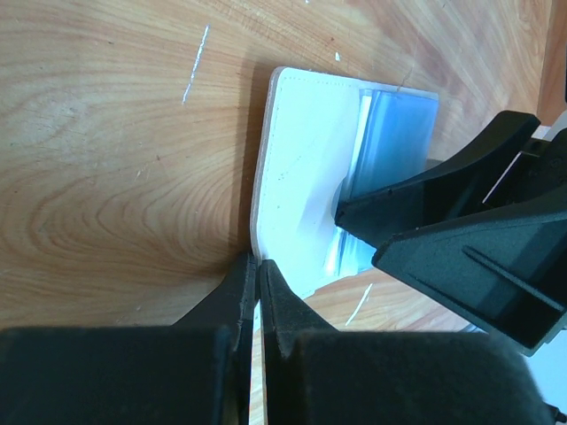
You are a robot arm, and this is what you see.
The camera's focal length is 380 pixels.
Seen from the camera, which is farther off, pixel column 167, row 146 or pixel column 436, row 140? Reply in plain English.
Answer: Pixel column 436, row 140 is deeper.
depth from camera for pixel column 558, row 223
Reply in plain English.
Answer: Roughly 158 mm.
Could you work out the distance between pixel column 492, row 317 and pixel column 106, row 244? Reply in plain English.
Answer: About 157 mm.
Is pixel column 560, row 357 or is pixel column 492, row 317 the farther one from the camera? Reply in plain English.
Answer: Pixel column 560, row 357, I'd say.
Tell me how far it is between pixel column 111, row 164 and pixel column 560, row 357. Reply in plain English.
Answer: Approximately 870 mm.
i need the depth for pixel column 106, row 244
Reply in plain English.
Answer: Around 104 mm.
